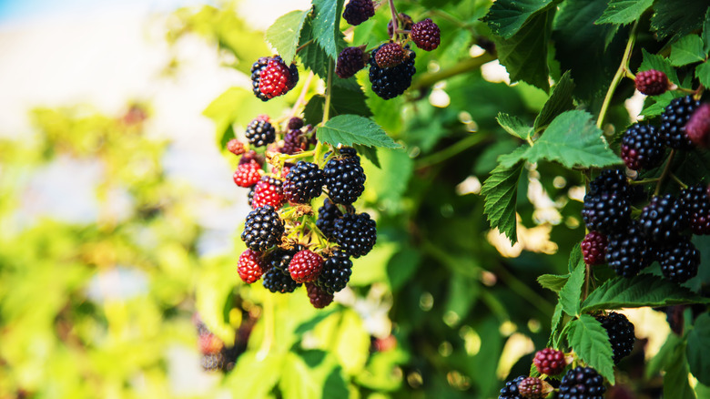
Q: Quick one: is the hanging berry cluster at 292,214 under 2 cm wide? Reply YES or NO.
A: NO
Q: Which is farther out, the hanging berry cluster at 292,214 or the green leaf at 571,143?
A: The hanging berry cluster
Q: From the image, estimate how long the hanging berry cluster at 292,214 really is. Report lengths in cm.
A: Roughly 10.3 cm
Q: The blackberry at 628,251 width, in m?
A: Roughly 0.020 m
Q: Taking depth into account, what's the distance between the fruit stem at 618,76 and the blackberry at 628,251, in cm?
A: Roughly 9.1 cm
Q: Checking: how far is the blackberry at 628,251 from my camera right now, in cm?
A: Roughly 34.0 cm
